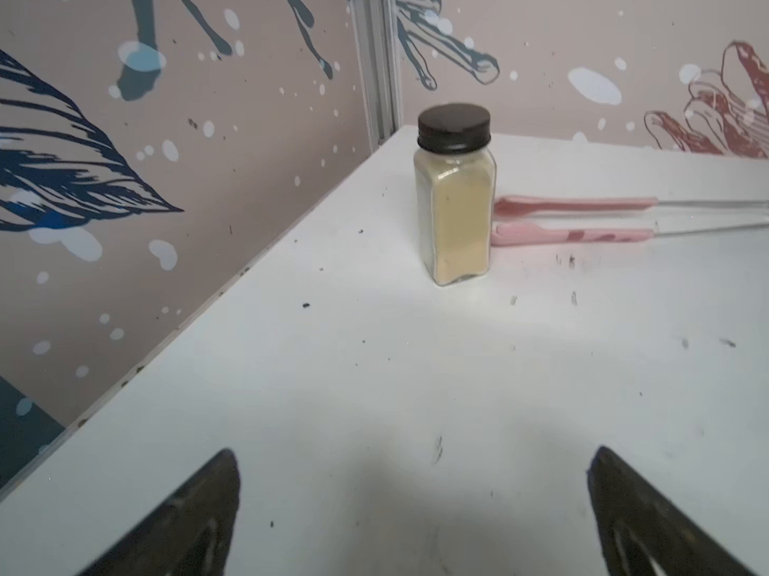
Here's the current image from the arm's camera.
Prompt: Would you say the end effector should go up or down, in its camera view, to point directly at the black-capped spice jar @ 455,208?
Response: up

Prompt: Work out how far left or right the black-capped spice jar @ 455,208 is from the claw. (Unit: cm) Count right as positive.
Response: +2.7

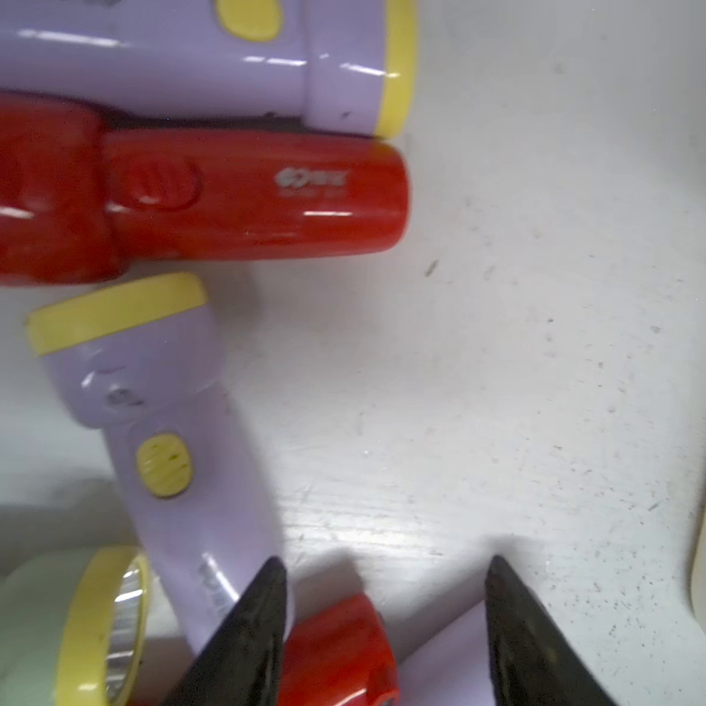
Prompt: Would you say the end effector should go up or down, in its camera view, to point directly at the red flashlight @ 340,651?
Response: down

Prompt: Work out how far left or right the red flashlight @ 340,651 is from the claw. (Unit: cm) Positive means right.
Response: -1.6

